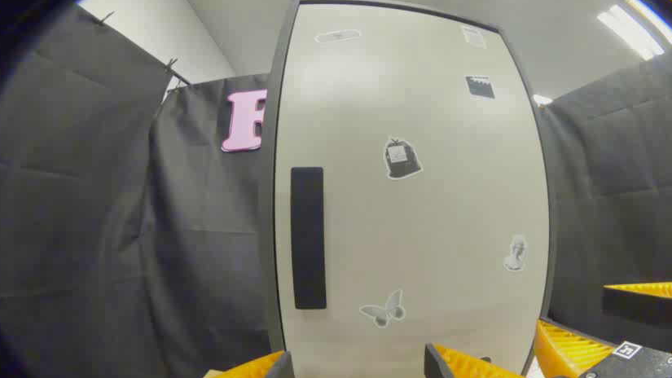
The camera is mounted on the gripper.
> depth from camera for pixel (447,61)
30 cm
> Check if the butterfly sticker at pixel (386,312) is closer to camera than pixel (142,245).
Yes
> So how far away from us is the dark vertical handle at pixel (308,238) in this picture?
23 cm
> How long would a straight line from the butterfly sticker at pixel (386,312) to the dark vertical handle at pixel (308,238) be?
13 cm
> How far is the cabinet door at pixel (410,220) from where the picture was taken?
27 cm
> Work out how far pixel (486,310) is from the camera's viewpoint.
25 cm
